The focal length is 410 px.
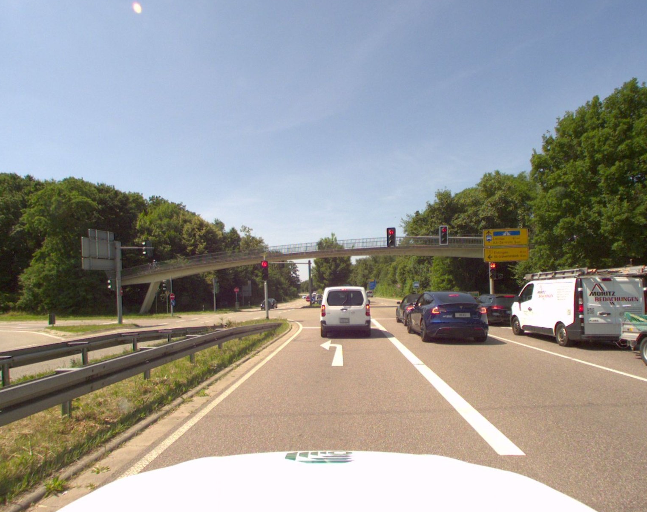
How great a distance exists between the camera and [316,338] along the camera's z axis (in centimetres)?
1425

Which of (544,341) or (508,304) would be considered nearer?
(544,341)

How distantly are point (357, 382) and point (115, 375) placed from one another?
150 inches

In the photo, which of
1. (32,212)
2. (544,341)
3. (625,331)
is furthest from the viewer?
(32,212)

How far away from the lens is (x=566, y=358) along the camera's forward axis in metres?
9.37

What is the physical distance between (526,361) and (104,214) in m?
63.2

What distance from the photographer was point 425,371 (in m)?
7.87

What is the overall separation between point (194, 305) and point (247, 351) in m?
53.9

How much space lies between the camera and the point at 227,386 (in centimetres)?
668

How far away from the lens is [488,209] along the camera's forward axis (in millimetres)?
44442

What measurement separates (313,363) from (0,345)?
18407 mm

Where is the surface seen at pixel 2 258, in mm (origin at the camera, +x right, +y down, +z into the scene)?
(-45594, 362, 57536)

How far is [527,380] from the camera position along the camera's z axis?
696cm

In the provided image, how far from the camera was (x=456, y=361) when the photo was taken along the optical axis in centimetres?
891

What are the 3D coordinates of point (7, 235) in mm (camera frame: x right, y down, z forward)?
(-44059, -2654, 56652)

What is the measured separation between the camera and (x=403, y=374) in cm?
779

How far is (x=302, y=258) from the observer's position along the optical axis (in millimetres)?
47774

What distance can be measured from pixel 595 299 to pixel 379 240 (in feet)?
109

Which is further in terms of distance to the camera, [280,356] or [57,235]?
[57,235]

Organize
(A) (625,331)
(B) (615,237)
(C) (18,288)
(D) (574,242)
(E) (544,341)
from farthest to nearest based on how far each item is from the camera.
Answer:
1. (C) (18,288)
2. (D) (574,242)
3. (B) (615,237)
4. (E) (544,341)
5. (A) (625,331)

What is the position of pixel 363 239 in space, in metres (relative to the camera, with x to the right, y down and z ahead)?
(4.21, -1.61, 44.52)

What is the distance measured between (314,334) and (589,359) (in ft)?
29.4

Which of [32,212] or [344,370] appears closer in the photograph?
[344,370]
